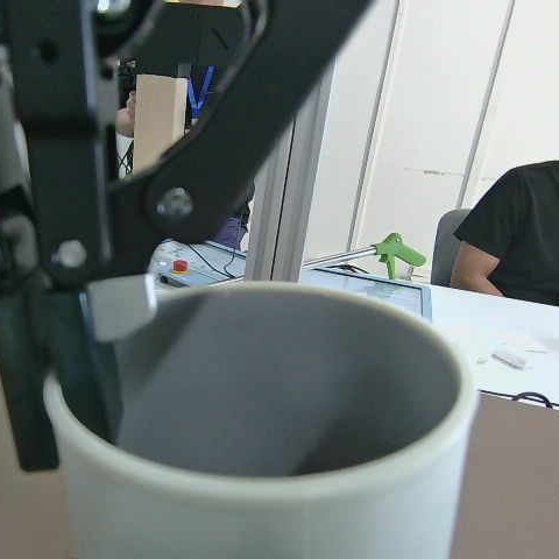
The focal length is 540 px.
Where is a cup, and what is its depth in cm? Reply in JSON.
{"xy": [297, 416], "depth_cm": 13.9}
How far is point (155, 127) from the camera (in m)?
1.241
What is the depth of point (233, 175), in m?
0.084
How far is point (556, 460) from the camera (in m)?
0.500
